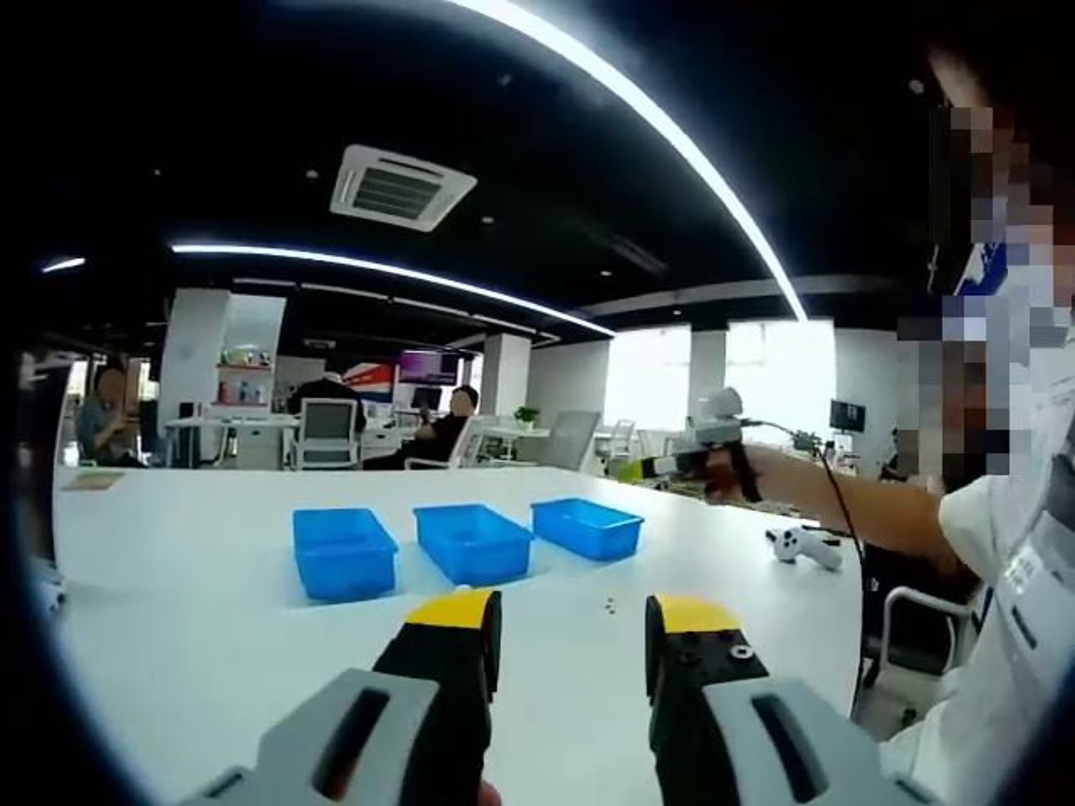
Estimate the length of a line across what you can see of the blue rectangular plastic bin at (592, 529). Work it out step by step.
True span ~ 18.3 cm
Edge pixels: (532, 511), (635, 544)
Span in the image = sqrt((635 - 532)**2 + (544 - 511)**2) = 108 px
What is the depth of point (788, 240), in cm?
237.5
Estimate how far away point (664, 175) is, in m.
1.956
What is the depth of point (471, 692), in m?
0.060
